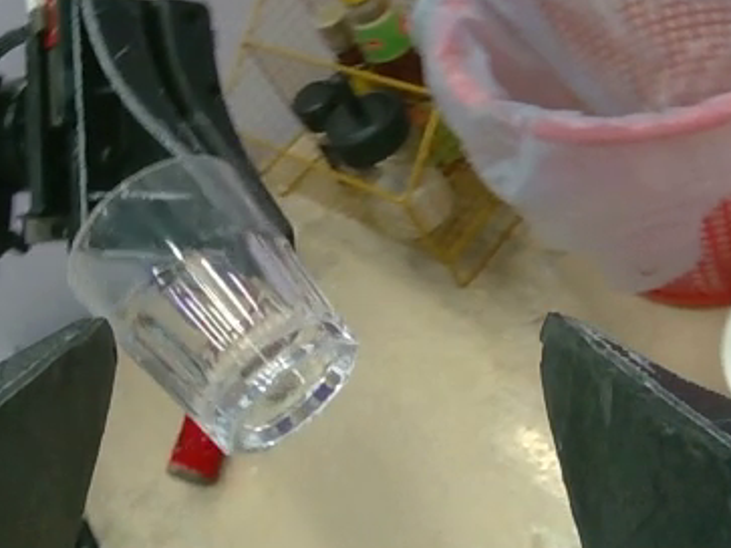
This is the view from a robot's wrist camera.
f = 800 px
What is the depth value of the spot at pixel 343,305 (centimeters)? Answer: Around 69.5 centimeters.
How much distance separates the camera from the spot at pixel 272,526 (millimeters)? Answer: Around 599 millimeters.
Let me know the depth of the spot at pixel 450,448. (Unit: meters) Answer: Around 0.572 meters.
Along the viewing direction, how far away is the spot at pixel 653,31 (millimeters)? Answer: Around 562 millimeters.
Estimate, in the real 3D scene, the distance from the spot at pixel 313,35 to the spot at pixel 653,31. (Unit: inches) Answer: Around 13.5 inches.
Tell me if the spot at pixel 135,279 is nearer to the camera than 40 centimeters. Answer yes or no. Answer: Yes.
